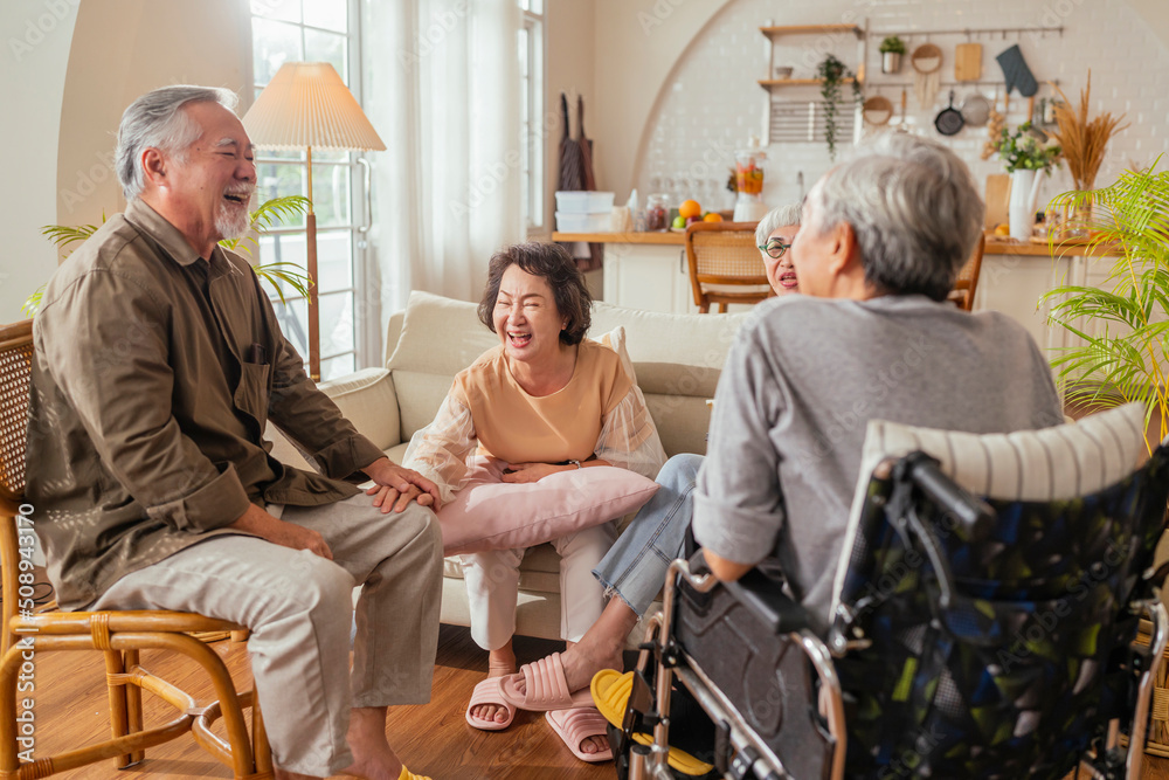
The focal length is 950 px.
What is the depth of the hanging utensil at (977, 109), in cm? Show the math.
Opposite edges: (975, 92), (975, 126)
True span ≈ 22.3 cm
Span in the image = 126 − 92 = 34 px
Distance from the camera = focal length × true span / span in the image = 950 × 22.3 / 34 = 623.1 cm
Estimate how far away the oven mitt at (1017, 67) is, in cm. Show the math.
Opposite edges: (1005, 49), (1030, 96)
True span ≈ 34.1 cm
Span in the image = √((1030 − 1005)² + (96 − 49)²) = 53 px
Distance from the camera = focal length × true span / span in the image = 950 × 34.1 / 53 = 611.2 cm
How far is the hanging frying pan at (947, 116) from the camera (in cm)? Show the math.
Opposite edges: (953, 92), (935, 126)
True span ≈ 25.3 cm
Span in the image = √((953 − 935)² + (126 − 92)²) = 38 px
Distance from the camera = focal length × true span / span in the image = 950 × 25.3 / 38 = 632.5 cm
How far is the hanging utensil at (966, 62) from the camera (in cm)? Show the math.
Opposite edges: (968, 42), (968, 81)
True span ≈ 25.5 cm
Span in the image = 81 − 42 = 39 px
Distance from the camera = focal length × true span / span in the image = 950 × 25.5 / 39 = 621.2 cm
